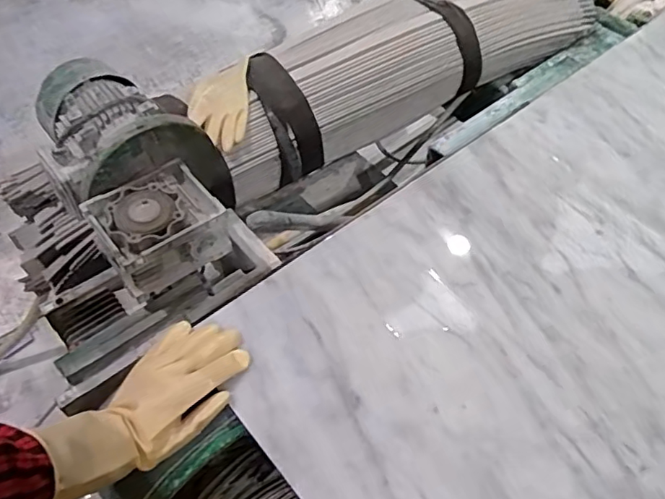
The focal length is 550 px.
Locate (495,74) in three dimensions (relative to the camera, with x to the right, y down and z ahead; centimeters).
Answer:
(34.3, -36.7, 116.0)

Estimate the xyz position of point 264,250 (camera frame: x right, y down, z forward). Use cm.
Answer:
(-9.9, 0.2, 79.8)

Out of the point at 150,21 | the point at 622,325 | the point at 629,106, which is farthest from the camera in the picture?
the point at 150,21

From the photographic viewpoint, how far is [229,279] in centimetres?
75.6

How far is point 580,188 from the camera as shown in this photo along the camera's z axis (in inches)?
32.29

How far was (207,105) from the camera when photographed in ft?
3.12

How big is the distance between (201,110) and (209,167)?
7.46 inches

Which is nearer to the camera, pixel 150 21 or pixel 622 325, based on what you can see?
pixel 622 325

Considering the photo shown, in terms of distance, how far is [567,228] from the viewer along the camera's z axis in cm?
77.2

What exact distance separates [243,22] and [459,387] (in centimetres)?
183.2

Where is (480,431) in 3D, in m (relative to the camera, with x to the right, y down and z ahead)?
(0.163, 0.200, 0.603)

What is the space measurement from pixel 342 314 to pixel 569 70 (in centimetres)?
66.3

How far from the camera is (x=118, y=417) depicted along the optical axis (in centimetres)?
55.9

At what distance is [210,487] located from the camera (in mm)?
658

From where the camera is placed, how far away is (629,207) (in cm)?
79.7

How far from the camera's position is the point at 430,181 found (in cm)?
80.7

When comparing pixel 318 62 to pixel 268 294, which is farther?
pixel 318 62

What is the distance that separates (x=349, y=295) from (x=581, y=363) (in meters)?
0.29

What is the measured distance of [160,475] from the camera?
1.892 feet

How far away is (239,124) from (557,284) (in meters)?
0.57

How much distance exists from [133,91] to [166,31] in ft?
4.36

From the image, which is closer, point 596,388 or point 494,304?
point 596,388

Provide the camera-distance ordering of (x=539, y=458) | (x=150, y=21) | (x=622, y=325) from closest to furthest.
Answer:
(x=539, y=458) < (x=622, y=325) < (x=150, y=21)
